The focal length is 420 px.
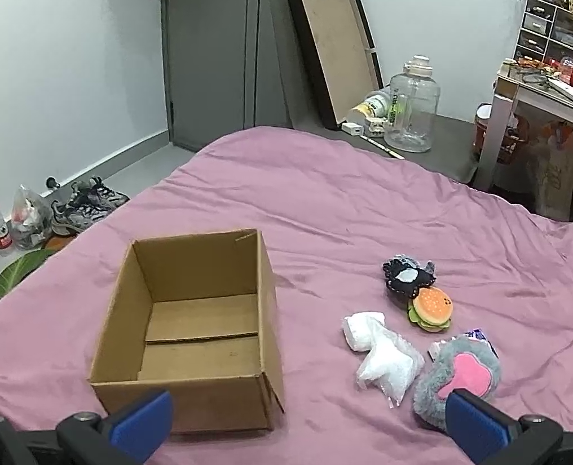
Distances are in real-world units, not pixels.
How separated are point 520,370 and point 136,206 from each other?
623mm

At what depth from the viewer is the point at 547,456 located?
0.066 m

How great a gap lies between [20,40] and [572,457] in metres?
1.608

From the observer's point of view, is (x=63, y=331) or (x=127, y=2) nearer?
(x=63, y=331)

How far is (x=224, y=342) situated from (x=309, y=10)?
0.846 metres

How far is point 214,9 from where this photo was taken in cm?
146.6

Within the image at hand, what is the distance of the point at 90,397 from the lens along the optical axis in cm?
38.9

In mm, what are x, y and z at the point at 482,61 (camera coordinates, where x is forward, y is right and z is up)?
(1053, 551, 516)

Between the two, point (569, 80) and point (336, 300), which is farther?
point (569, 80)

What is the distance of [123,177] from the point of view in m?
1.690

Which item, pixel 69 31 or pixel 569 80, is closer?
pixel 569 80

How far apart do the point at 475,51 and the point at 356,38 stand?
1.148ft

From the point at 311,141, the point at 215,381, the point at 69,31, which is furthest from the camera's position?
the point at 69,31

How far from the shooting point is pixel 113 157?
1673 mm

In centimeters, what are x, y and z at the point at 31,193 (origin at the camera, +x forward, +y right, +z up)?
(127.6, -89.2, 16.7)

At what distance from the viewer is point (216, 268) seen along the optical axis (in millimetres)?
485

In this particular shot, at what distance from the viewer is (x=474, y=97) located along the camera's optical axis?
112.3cm

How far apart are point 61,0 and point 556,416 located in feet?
5.674

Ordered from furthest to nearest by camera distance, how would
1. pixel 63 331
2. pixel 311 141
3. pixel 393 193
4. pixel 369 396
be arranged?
pixel 311 141 > pixel 393 193 > pixel 63 331 > pixel 369 396

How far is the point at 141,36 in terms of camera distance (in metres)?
1.572

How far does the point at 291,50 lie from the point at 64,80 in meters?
0.935

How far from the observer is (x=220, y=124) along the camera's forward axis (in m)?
1.746

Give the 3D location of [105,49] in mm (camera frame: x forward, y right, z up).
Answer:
(1448, -715, 746)
